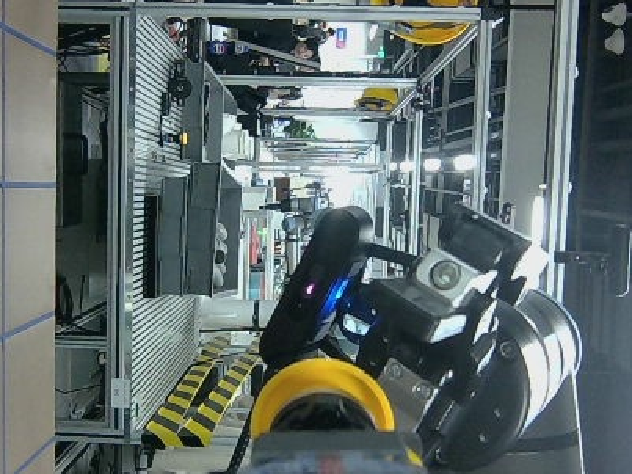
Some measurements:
Work out whether pixel 485,288 or pixel 555,182 is the more distant one. Tell me briefly.
=> Between pixel 485,288 and pixel 555,182, the object deeper in the scene is pixel 555,182.
What's the distance from my viewpoint to pixel 174,388? Round it. Tell me briefly.
=> Seen from the camera, pixel 174,388 lies at a depth of 9 feet.
Pixel 209,7 is less than 15 feet from camera, true? True or false?
=> true
pixel 14,156 or pixel 501,446 nearer to camera
Tell me briefly.
=> Of pixel 14,156 and pixel 501,446, the shallower in depth is pixel 501,446.
